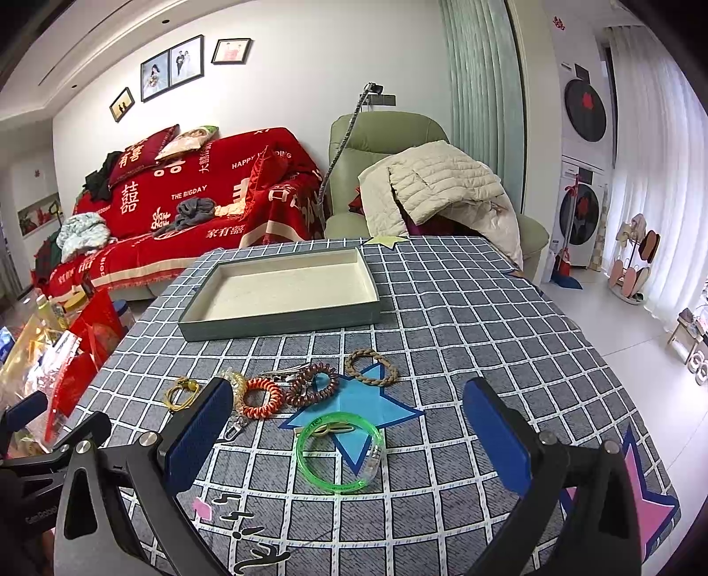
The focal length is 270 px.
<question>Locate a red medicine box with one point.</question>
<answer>Not in frame</answer>
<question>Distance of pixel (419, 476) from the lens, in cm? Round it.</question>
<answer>19</answer>
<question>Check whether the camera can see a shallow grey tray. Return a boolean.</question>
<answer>True</answer>
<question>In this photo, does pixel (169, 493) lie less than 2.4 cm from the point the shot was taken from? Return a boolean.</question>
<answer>False</answer>
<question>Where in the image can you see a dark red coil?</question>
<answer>(313, 384)</answer>
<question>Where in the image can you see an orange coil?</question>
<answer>(261, 398)</answer>
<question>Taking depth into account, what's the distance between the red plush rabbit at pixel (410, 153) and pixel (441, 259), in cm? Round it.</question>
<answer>No red plush rabbit in this image</answer>
